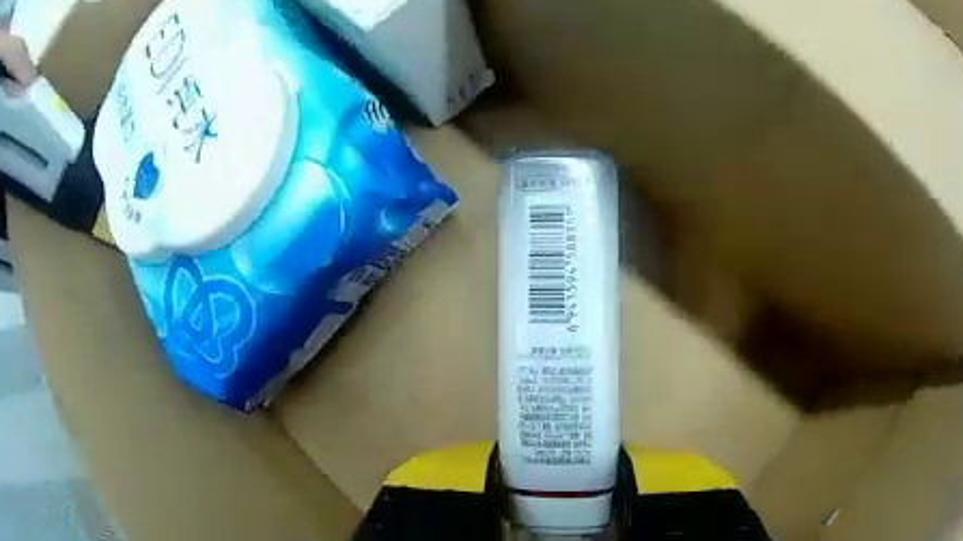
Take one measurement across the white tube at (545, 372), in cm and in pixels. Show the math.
Real span ≈ 2.6 cm
Endpoints: (500, 372), (617, 372)
Span in pixels = 617 - 500 = 117 px
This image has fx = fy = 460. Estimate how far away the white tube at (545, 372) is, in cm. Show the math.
Distance = focal length × real span / span in pixels = 460 × 2.6 / 117 = 10.2 cm
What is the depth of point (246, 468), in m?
0.102
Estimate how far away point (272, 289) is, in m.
0.097
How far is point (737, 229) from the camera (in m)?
0.115
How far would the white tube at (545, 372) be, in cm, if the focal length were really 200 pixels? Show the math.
Distance = focal length × real span / span in pixels = 200 × 2.6 / 117 = 4.4 cm
